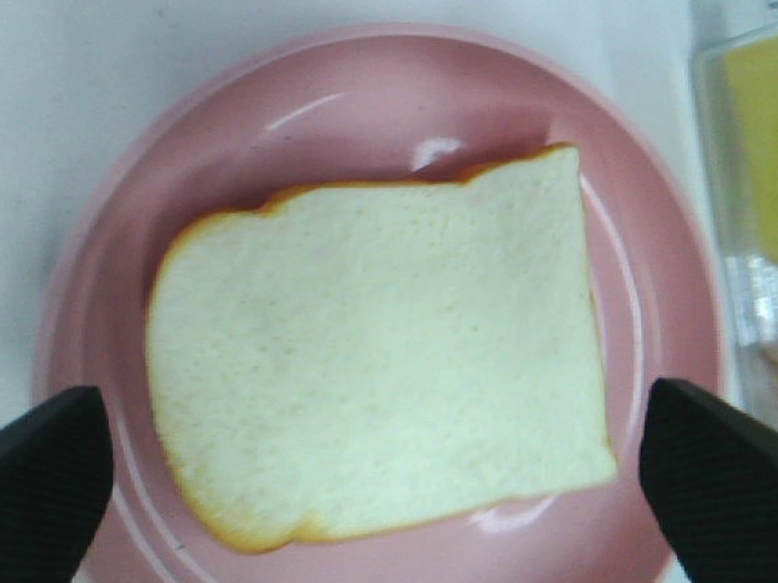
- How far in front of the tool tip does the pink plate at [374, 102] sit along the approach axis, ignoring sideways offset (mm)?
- About 96 millimetres.
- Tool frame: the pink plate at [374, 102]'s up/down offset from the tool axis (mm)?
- Should be 45 millimetres up.
